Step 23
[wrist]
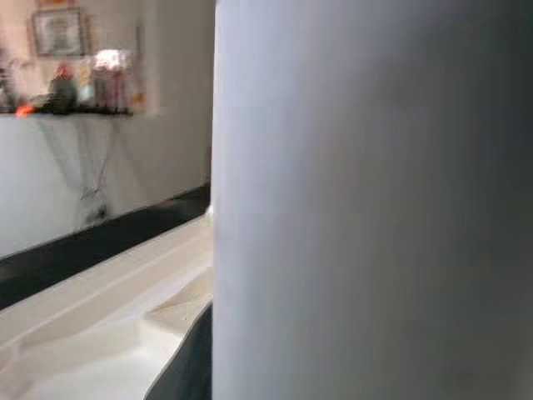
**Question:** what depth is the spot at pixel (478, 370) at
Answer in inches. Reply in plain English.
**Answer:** About 1.9 inches.

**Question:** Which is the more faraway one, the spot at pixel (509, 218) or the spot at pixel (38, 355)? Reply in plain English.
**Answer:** The spot at pixel (38, 355), I'd say.

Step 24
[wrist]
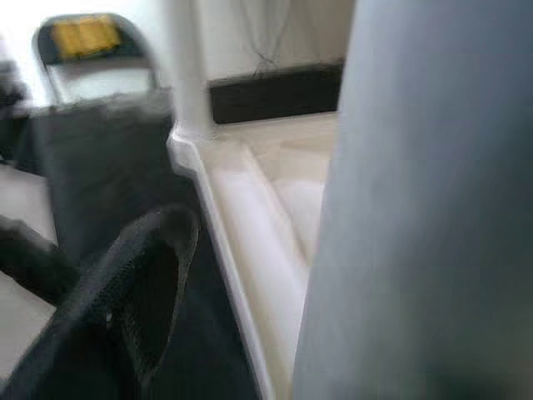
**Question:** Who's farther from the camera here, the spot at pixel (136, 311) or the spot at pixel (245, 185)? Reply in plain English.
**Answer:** The spot at pixel (245, 185) sits farther back.

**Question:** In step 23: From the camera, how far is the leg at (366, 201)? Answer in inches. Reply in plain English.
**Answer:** Somewhere near 1.7 inches.

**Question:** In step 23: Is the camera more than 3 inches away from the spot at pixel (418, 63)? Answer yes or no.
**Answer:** No.

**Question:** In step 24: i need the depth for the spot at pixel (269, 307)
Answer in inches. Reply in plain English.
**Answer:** 7.5 inches, roughly.

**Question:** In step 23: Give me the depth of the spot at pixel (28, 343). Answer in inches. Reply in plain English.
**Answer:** Roughly 8.3 inches from the viewpoint.

